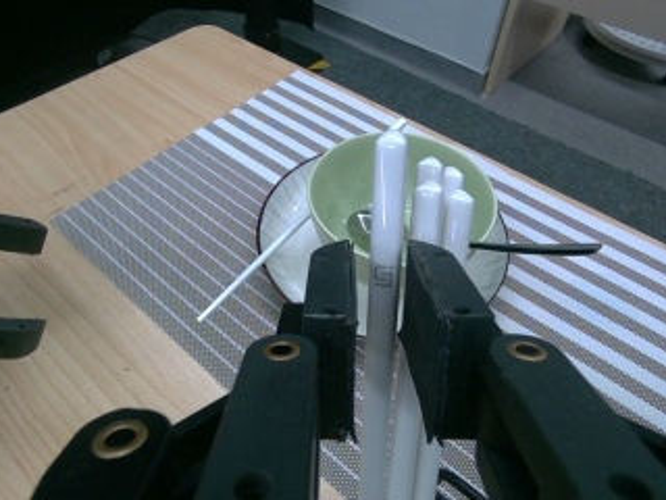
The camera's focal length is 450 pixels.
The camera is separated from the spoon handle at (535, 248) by 0.22 m.
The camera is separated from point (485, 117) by 1.43 m.
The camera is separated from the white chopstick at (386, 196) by 0.09 m.
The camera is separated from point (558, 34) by 1.75 m.
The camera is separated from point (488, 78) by 1.46 m.
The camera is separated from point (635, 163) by 1.30 m.
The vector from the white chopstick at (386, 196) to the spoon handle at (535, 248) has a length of 0.16 m.
